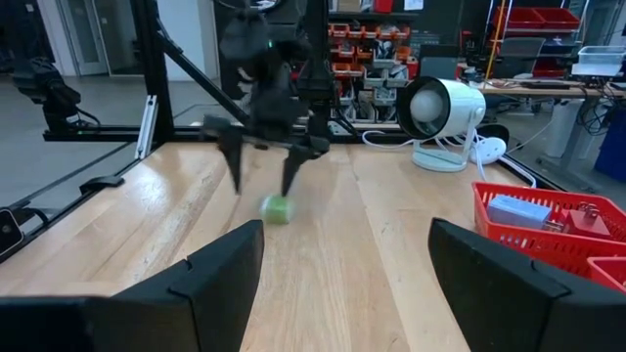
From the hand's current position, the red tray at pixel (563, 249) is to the right.
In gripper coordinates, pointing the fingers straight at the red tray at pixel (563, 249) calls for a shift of 234 mm to the right and 120 mm down.
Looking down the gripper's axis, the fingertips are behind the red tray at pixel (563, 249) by 167 mm.
